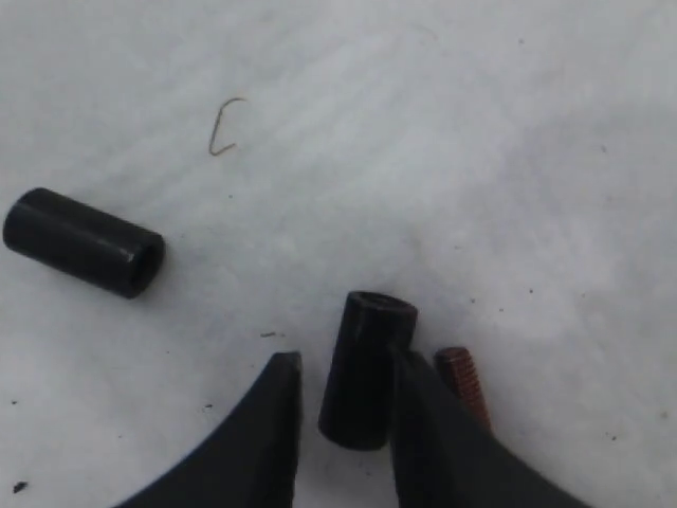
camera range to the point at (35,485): 149 millimetres
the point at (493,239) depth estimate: 129 millimetres
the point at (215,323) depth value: 139 millimetres
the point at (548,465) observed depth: 132 millimetres
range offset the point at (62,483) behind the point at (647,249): 23 millimetres
